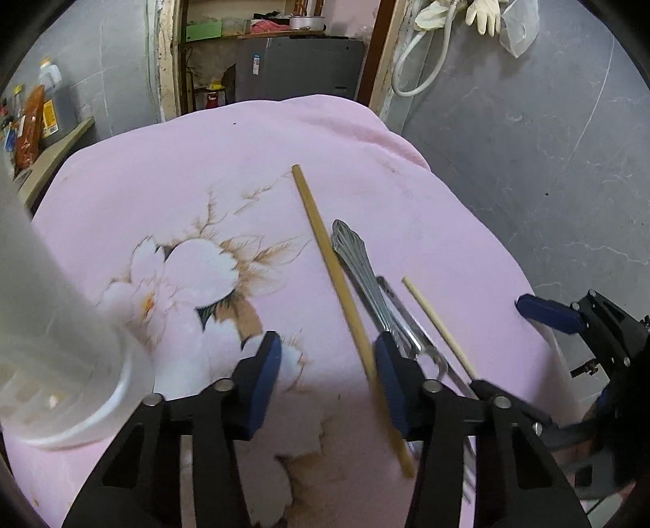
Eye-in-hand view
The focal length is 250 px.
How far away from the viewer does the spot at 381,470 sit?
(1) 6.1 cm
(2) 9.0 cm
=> 2
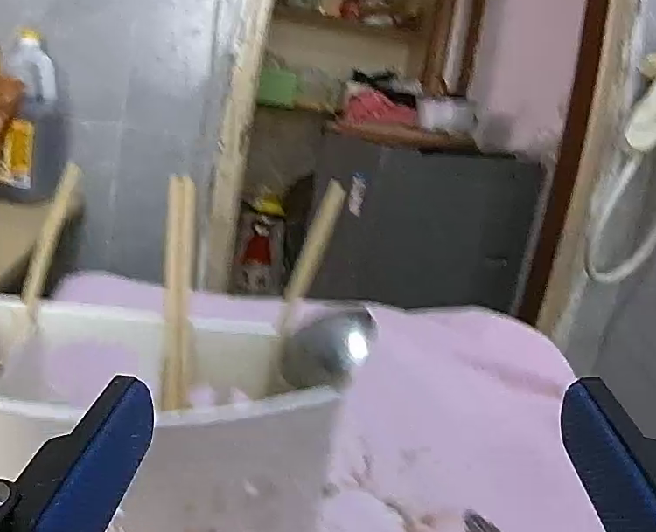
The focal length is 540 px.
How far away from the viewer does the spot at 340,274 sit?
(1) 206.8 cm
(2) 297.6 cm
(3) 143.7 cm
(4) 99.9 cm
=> 3
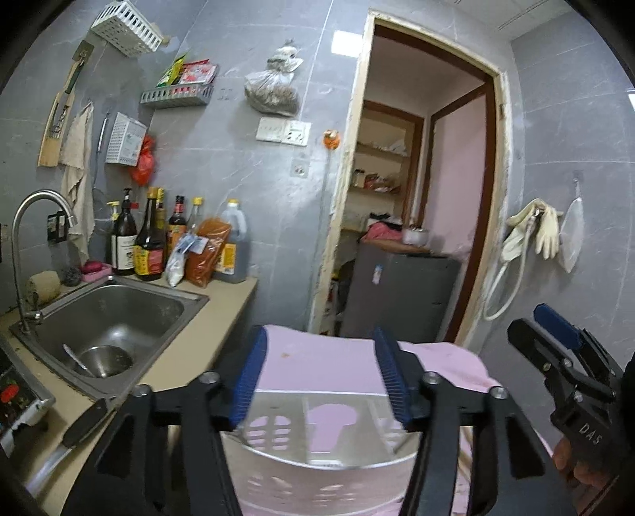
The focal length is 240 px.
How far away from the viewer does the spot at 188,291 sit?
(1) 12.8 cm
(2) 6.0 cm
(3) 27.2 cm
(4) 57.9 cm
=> 4
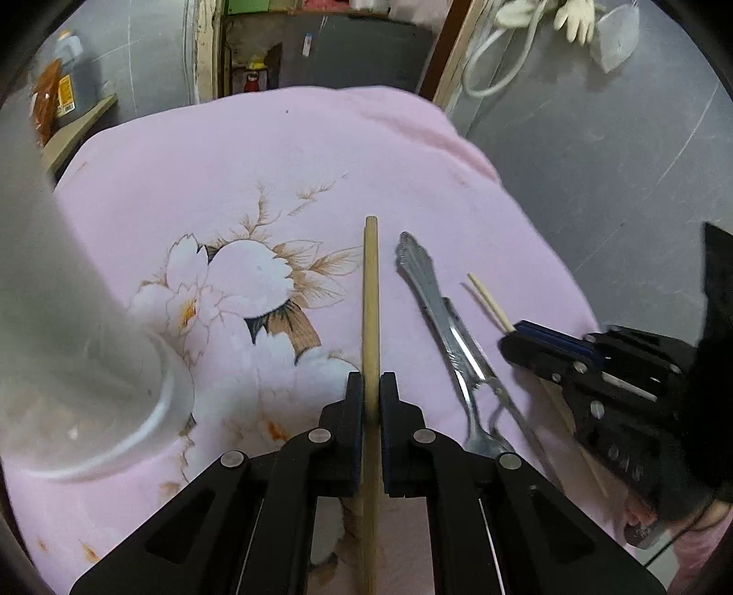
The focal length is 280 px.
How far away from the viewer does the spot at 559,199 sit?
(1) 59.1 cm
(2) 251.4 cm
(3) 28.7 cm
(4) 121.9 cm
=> 1
